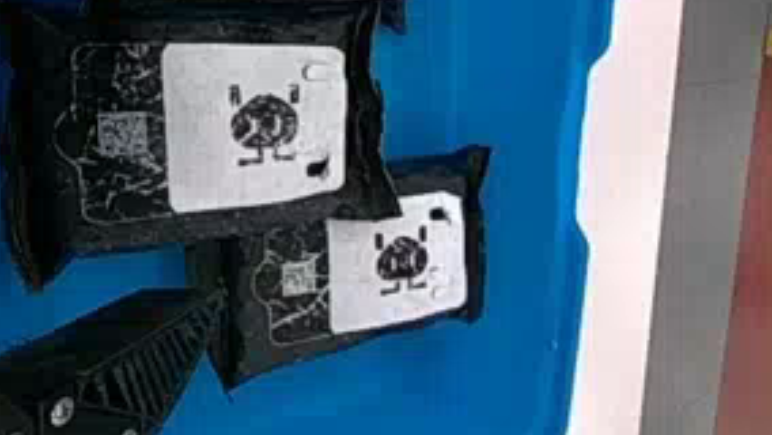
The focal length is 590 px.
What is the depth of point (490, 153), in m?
0.287
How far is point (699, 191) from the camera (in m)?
2.019
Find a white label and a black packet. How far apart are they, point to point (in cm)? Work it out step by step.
White label: pixel (254, 96), depth ≈ 20.4 cm
Black packet: pixel (191, 126), depth ≈ 19.3 cm
Gap in the image plane ≈ 2.0 cm
Depth gap = 20.4 - 19.3 = 1.1 cm
Distance = √(gap in the image plane² + depth gap²) = √(2.0² + 1.1²) = 2.3 cm
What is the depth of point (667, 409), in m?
2.154
